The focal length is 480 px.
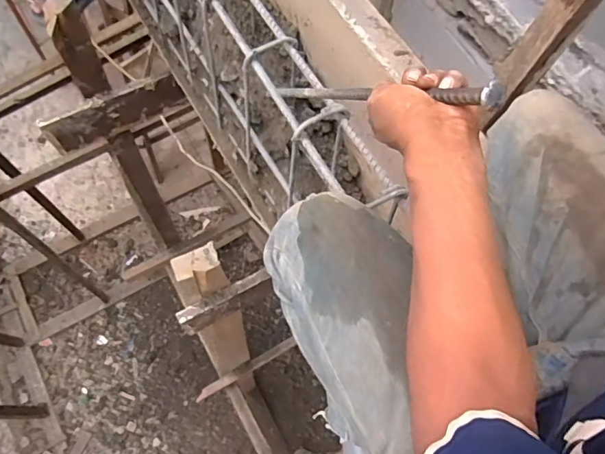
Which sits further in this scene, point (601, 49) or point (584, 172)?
point (601, 49)

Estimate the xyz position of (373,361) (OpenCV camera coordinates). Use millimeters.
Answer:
(65, 125, 451)

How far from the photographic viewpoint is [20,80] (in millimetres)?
2391

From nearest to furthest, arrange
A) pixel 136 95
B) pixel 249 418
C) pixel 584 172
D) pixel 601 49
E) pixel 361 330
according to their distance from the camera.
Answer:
pixel 361 330 < pixel 584 172 < pixel 136 95 < pixel 601 49 < pixel 249 418

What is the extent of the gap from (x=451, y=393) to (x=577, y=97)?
1.416m

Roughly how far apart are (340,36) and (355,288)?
41.5 cm

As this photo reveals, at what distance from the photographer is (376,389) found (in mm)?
446

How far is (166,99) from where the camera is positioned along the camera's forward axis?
1.162 m

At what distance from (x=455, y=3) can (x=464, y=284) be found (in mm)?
1671

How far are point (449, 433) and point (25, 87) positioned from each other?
2731mm

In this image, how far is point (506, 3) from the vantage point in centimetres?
151.8

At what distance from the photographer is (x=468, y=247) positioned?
358 millimetres

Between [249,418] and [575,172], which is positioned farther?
[249,418]

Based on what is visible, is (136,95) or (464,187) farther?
(136,95)

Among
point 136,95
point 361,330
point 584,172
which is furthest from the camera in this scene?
point 136,95

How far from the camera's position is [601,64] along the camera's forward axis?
4.389 feet

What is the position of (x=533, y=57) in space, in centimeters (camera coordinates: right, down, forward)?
(35.1, -25.8, 75.8)

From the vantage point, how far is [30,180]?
6.825ft

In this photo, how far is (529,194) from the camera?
1.767ft

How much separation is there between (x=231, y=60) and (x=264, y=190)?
0.255 m

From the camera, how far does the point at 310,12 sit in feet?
2.479

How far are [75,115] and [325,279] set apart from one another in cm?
84.6

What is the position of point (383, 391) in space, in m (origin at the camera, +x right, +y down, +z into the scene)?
(0.073, 0.149, 0.442)
